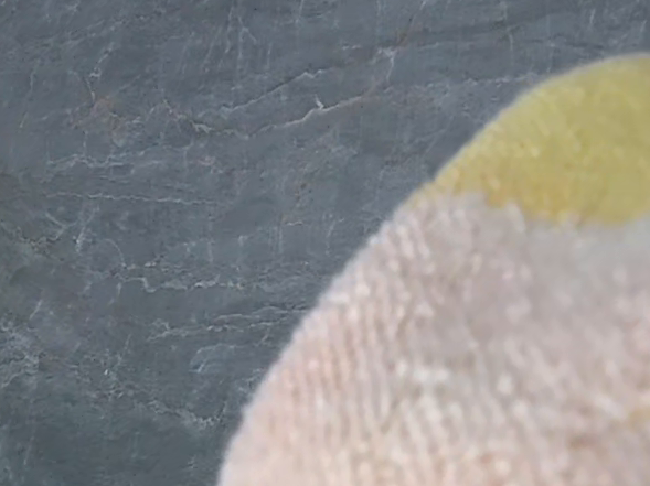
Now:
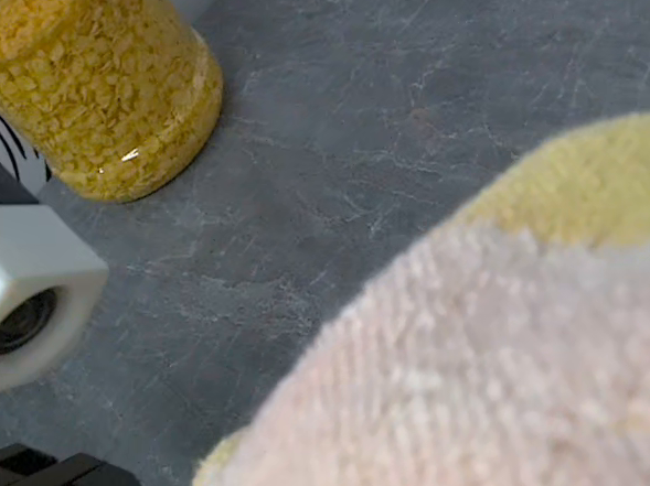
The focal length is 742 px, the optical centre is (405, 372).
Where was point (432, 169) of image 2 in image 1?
[122, 161]
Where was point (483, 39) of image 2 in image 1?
[148, 7]
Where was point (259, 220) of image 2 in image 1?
out of view
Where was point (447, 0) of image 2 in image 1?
out of view
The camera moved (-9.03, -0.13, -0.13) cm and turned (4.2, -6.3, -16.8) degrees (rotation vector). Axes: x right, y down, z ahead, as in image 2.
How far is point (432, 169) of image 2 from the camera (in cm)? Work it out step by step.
Same point in image 1: (122, 161)
Lens distortion: small, but non-square pixels can throw off triangulation
Depth ≈ 42.2 cm
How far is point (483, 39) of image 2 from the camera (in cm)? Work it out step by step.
Same point in image 1: (148, 7)
Lens distortion: small, but non-square pixels can throw off triangulation
Depth ≈ 45.5 cm
